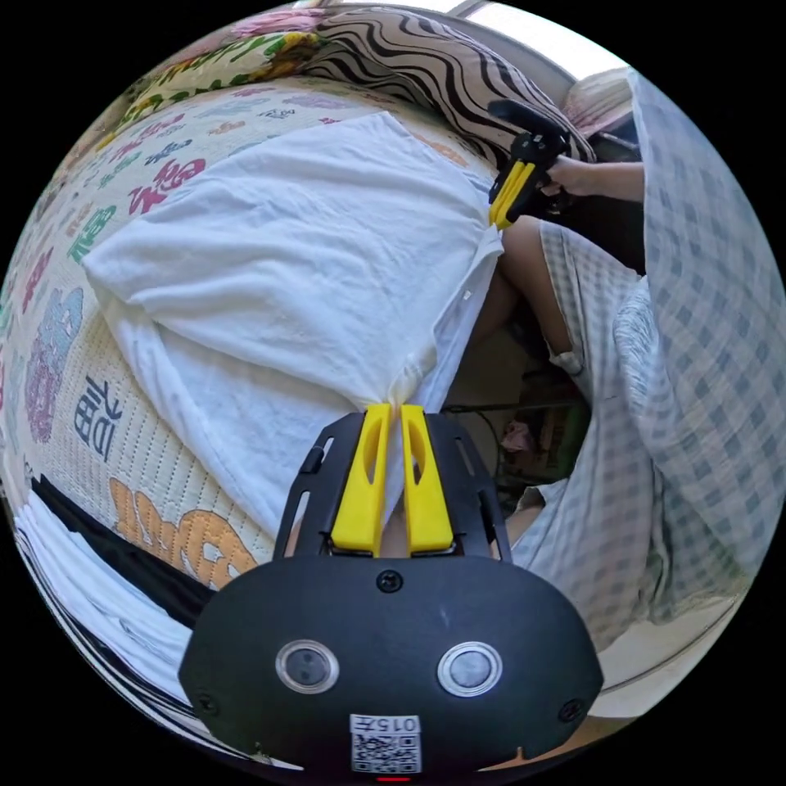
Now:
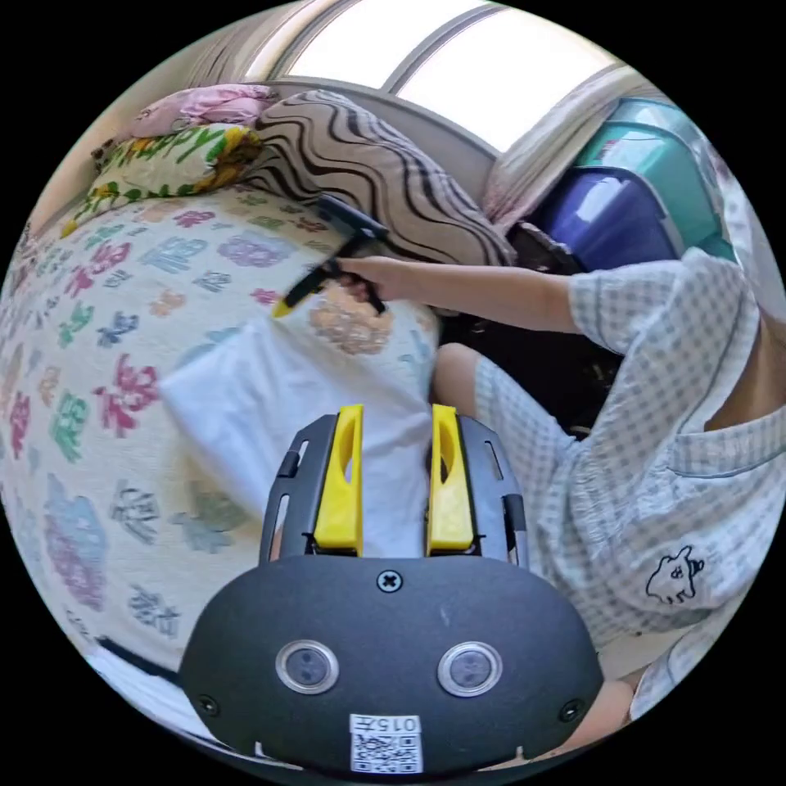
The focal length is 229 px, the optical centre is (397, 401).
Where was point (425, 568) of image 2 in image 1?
on the gripper
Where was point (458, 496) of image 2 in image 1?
moved
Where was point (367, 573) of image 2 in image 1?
on the gripper
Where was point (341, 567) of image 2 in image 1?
on the gripper
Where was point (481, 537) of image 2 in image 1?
on the gripper
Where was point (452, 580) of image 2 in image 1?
on the gripper
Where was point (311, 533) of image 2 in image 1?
on the gripper
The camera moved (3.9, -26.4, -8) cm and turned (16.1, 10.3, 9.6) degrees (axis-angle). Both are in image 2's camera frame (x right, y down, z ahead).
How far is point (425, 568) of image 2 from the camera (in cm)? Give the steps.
In image 1: it moves with the camera, so can't triangulate
Depth by eye ≈ 4.8 cm
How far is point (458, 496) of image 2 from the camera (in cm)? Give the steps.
In image 1: it moved, so can't triangulate
Depth by eye ≈ 7.3 cm
